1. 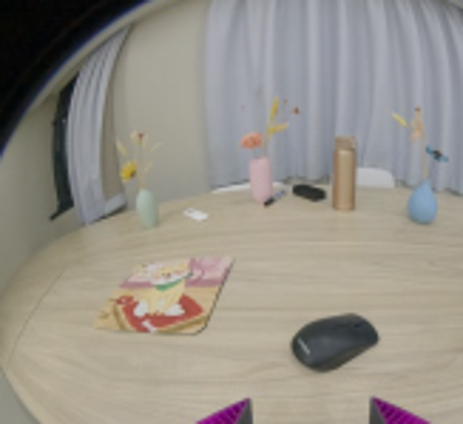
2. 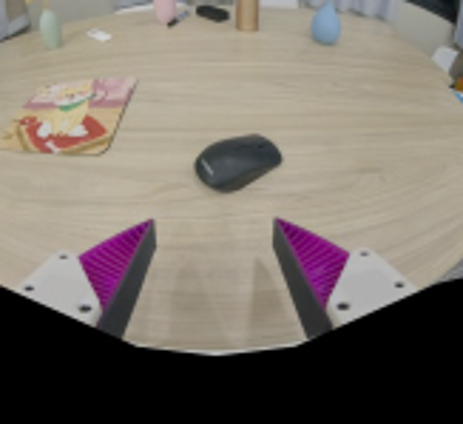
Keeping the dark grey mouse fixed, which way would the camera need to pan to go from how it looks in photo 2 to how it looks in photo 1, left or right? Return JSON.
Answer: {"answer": "left"}
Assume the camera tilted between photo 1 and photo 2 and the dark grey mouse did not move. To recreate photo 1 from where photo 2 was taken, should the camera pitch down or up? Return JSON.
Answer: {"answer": "up"}
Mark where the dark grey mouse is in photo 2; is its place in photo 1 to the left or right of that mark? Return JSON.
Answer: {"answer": "right"}
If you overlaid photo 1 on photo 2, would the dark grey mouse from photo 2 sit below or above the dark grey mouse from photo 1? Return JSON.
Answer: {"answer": "above"}
